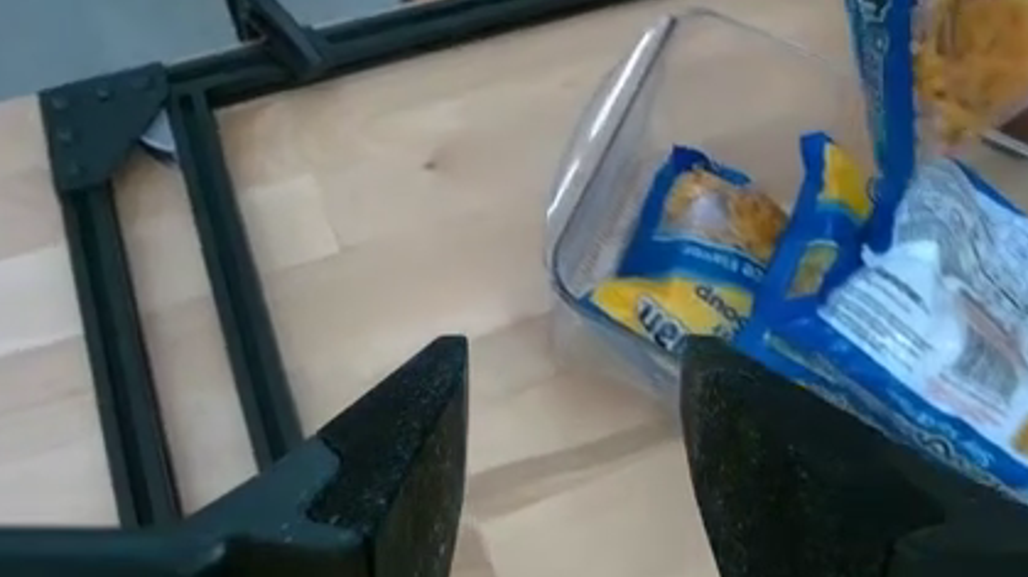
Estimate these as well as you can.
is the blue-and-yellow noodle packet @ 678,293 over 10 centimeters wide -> Nope.
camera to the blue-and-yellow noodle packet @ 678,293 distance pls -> 33.9 centimeters.
